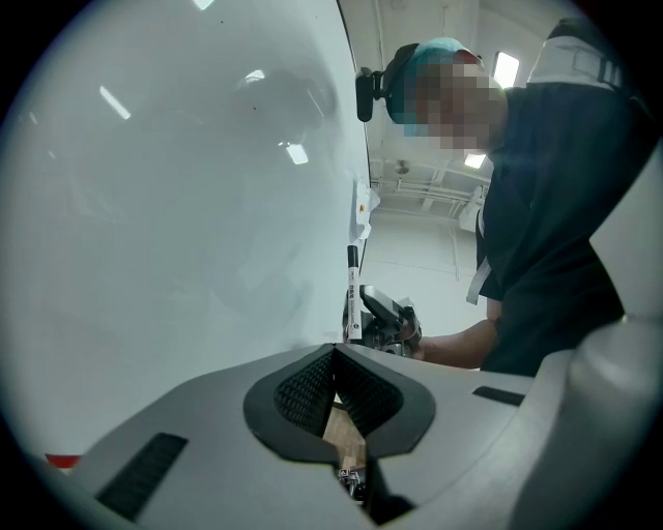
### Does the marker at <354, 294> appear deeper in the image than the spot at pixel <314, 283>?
no

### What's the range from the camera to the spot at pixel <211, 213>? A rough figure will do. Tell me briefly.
8 centimetres from the camera.

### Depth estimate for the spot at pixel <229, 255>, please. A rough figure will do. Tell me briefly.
Its depth is about 10 centimetres.

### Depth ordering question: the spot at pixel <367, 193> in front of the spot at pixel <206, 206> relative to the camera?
no

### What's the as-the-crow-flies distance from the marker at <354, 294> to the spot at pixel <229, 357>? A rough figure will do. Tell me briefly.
About 16 centimetres.

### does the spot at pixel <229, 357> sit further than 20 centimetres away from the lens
no

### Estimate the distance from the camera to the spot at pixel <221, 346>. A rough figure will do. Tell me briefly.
Estimated at 10 centimetres.

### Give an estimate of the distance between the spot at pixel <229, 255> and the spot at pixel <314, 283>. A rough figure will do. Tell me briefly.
Around 16 centimetres, point to point.

